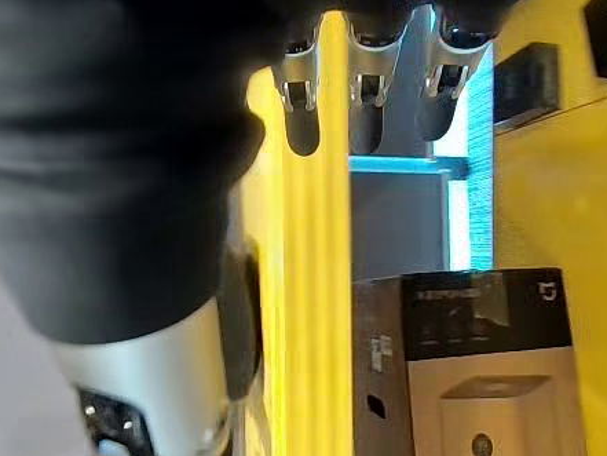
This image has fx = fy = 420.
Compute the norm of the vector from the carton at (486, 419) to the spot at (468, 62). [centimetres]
approx. 54.5 centimetres

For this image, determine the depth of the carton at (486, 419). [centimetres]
approx. 53.5 centimetres

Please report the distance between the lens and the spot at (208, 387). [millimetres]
approx. 100 millimetres

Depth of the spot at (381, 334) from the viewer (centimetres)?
approx. 60.3 centimetres

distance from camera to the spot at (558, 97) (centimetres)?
approx. 55.7 centimetres

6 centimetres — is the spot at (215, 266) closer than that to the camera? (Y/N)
N

